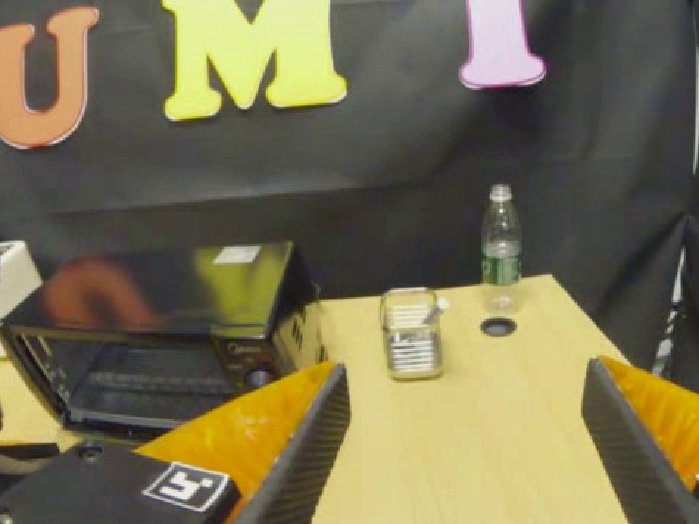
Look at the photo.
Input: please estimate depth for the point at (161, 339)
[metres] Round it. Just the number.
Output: 0.45
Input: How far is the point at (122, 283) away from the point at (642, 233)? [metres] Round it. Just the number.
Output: 1.03
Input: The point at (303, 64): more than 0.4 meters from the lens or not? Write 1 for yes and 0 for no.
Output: 1
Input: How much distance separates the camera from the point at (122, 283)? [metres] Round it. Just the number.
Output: 0.55
